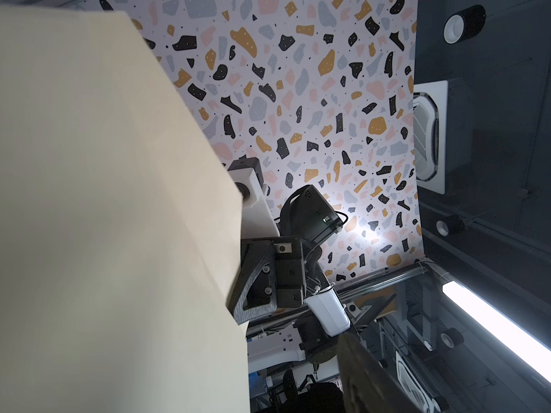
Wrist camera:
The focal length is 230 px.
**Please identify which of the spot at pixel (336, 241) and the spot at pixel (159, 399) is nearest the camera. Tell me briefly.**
Going with the spot at pixel (159, 399).

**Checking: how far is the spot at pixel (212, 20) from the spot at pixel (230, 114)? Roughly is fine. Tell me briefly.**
roughly 198 millimeters

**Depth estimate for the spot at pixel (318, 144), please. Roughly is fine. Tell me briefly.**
The spot at pixel (318, 144) sits about 722 millimeters away.

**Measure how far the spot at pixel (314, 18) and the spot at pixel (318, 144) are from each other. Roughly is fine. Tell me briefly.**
roughly 294 millimeters

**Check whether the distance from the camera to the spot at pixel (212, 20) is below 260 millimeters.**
no

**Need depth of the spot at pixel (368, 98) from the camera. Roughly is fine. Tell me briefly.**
The spot at pixel (368, 98) sits about 714 millimeters away.

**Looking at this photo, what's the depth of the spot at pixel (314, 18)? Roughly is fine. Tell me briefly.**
Estimated at 609 millimeters.

